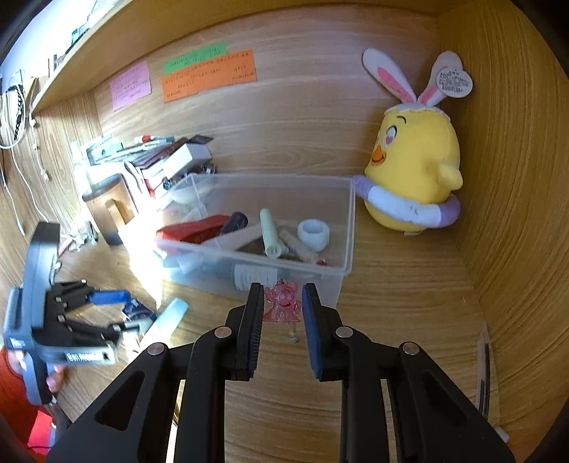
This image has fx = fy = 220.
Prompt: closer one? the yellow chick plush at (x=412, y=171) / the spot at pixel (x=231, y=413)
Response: the spot at pixel (x=231, y=413)

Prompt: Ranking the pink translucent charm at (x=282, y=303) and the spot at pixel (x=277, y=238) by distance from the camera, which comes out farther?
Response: the spot at pixel (x=277, y=238)

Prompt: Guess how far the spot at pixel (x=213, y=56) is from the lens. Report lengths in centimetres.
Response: roughly 28.2 centimetres

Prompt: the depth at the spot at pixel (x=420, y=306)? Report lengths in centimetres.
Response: roughly 18.9 centimetres

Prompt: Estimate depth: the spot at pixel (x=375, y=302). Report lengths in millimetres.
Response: roughly 204 millimetres

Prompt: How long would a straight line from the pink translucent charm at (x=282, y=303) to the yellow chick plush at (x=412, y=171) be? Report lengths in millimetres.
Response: roughly 199 millimetres

